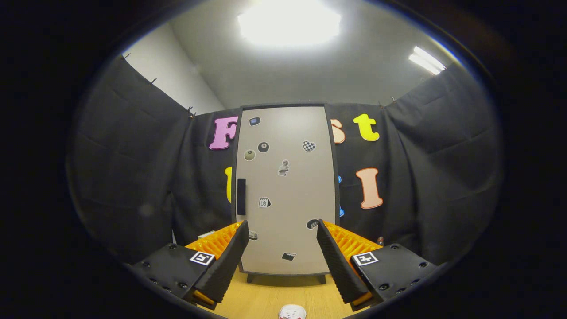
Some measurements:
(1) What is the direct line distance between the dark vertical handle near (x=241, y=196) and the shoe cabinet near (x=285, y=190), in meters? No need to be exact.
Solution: Approx. 0.15 m.
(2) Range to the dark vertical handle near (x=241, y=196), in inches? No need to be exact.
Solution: Approx. 18 in.
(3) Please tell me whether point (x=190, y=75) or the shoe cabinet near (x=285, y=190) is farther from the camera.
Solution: Point (x=190, y=75).
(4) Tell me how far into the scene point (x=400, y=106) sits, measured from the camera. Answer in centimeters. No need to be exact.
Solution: Approx. 77 cm.
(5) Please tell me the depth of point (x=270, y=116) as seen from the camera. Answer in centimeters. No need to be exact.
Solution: Approx. 55 cm.
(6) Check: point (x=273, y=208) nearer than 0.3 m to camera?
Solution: Nope.
